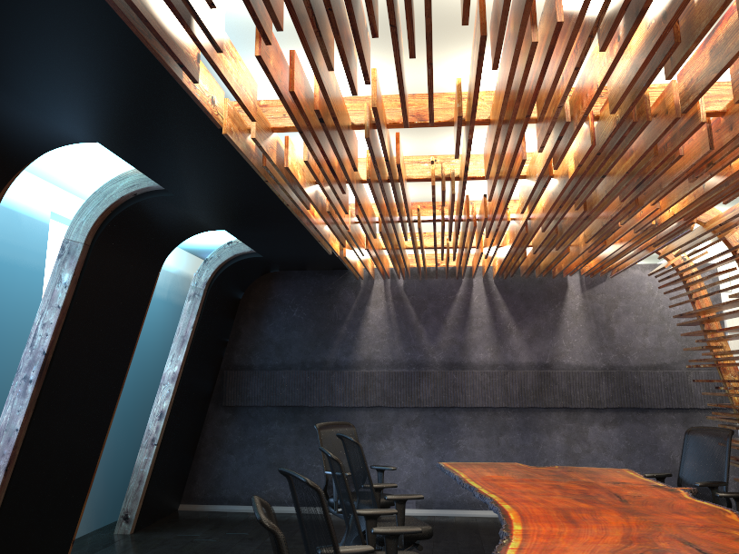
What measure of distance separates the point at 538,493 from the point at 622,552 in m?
2.09

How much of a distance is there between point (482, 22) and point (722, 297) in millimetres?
8595

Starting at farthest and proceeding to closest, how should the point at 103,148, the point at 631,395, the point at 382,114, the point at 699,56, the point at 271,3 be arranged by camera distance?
the point at 631,395 > the point at 103,148 > the point at 382,114 > the point at 699,56 > the point at 271,3

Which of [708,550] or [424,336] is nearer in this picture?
[708,550]

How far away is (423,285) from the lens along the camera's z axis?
35.5 feet

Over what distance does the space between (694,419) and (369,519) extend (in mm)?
6298

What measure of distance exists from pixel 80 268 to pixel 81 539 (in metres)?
3.93

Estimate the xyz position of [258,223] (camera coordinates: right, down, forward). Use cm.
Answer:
(-104, -49, 741)

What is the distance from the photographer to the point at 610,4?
114 inches

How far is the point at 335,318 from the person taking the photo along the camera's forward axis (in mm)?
10875

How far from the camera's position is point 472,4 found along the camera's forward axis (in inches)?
161

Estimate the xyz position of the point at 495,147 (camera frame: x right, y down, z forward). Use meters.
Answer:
(0.72, -0.74, 4.51)

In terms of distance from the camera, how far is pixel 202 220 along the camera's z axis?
7.21 metres

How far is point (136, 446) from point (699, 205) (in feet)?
24.8

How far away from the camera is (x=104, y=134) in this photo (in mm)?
4591

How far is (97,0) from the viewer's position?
2.90m

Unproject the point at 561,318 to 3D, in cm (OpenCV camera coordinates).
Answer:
(248, 51, 1063)

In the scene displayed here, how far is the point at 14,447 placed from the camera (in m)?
5.97

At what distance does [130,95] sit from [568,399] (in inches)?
311

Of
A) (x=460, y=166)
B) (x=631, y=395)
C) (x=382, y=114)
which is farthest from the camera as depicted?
(x=631, y=395)

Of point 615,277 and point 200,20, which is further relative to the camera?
point 615,277

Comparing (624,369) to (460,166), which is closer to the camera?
(460,166)

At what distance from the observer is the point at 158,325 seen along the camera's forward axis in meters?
11.3
